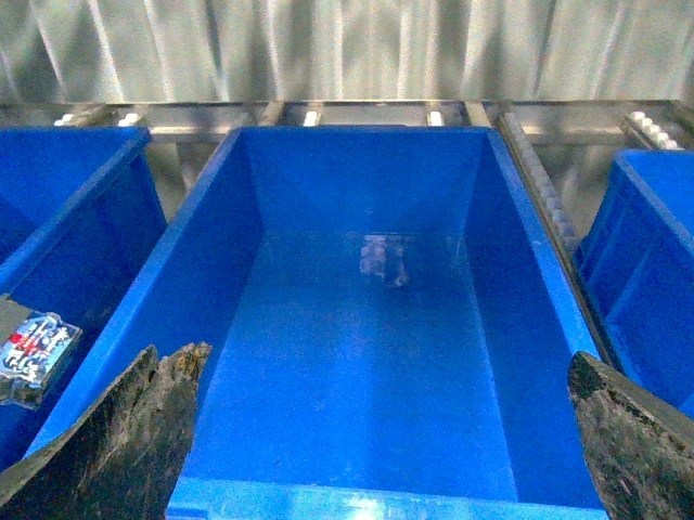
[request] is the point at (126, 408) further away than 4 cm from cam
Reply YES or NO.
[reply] YES
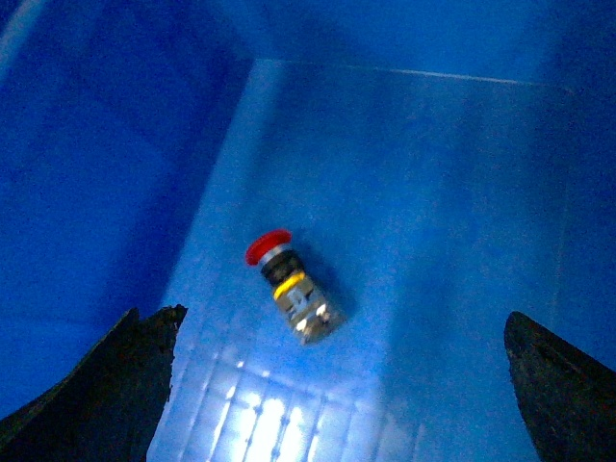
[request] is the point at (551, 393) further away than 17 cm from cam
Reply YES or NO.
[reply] NO
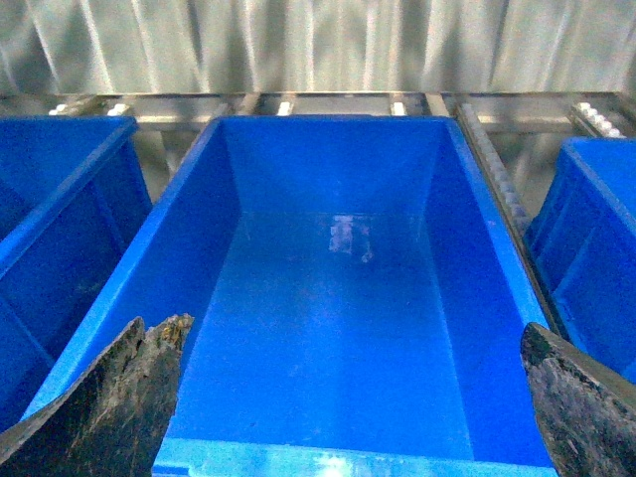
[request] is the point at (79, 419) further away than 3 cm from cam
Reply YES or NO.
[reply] YES
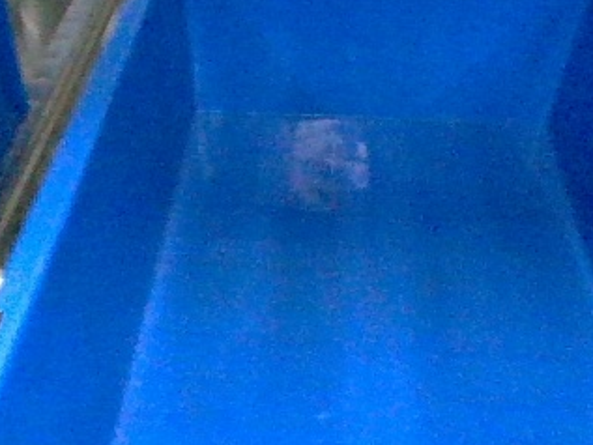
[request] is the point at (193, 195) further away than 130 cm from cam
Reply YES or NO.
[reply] NO
